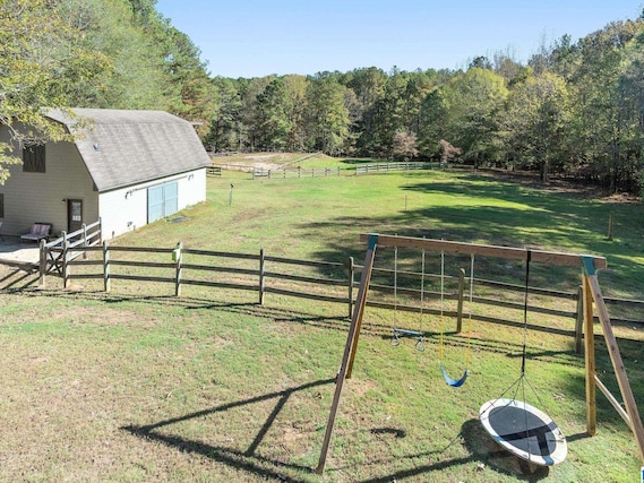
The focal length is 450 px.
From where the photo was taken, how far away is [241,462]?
572 cm

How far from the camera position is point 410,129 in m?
74.3

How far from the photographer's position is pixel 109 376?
25.3ft

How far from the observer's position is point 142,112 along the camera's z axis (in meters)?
26.4

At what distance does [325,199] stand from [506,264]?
56.4 feet

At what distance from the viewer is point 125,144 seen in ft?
67.8

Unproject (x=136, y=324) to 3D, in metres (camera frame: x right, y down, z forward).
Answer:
(-4.12, 1.83, 9.89)

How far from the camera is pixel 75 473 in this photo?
543cm

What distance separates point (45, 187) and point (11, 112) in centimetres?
587

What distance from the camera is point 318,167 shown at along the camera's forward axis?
5572cm

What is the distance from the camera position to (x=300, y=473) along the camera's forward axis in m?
5.57

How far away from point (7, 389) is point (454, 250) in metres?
7.39

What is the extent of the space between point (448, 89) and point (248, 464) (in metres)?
68.3

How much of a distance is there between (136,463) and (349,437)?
281cm

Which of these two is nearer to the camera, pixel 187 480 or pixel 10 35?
pixel 187 480

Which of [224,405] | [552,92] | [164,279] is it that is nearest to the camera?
[224,405]

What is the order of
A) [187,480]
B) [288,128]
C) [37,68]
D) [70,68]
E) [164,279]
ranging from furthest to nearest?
[288,128], [70,68], [37,68], [164,279], [187,480]

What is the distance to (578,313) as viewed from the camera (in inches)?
342

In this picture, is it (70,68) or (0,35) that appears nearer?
(0,35)

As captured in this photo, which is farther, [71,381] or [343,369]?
[71,381]

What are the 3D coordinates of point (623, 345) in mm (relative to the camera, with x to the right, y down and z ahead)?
(6324, 2187, 9375)

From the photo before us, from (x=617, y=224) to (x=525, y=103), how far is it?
26126 mm

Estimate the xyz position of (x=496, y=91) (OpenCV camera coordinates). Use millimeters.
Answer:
(21535, -18599, 55121)
